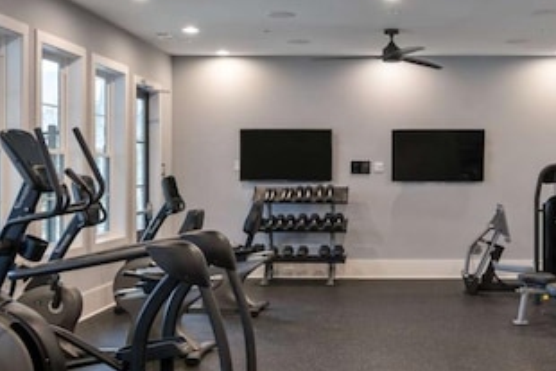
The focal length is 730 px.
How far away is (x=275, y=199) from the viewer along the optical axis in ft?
29.8

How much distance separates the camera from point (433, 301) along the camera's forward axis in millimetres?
7446

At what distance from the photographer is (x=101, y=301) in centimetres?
740

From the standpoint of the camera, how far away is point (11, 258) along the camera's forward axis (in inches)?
152

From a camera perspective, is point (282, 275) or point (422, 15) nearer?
point (422, 15)

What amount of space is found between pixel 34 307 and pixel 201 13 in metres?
3.25

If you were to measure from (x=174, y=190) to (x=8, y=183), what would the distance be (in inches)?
56.6

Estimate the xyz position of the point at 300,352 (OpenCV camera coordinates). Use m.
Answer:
(0.18, 1.24, 5.47)

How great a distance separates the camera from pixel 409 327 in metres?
6.22

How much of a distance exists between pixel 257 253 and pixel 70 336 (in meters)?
3.50

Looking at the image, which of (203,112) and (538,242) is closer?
(538,242)

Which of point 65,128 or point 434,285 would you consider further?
point 434,285

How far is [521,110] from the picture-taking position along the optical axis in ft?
29.4

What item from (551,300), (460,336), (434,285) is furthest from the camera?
(434,285)

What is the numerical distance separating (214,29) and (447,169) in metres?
3.37

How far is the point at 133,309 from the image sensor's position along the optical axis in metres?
5.33

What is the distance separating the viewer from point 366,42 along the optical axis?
27.1 ft

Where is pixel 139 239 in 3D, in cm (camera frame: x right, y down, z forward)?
(-146, 58, 817)

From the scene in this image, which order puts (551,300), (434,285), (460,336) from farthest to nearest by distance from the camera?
(434,285), (551,300), (460,336)

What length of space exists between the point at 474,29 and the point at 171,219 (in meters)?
4.42

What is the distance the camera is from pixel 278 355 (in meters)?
5.37

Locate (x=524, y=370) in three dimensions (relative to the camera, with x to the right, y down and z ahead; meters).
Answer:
(1.66, 1.25, 4.75)

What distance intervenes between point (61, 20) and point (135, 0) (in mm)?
637
